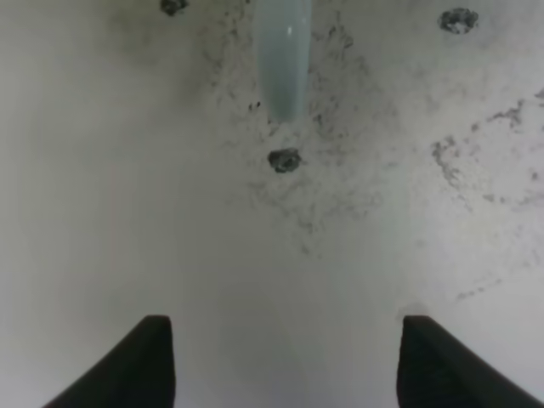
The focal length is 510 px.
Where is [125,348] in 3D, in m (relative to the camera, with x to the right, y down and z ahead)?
(-0.029, 0.028, 0.101)

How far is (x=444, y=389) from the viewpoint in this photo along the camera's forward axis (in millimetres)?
96

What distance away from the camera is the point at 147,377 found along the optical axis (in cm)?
10.0

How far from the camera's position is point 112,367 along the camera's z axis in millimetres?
94

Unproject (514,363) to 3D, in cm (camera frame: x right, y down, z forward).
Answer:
(8.2, 5.4, 17.9)

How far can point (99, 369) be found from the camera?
93 millimetres

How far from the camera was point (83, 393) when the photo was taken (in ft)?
0.28

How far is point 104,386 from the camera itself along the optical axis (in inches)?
3.46

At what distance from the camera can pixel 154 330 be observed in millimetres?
109

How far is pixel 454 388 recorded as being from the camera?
92 mm

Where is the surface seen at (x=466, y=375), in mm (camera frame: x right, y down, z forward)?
(34, 30, 92)

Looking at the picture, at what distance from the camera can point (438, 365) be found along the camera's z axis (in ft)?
0.32
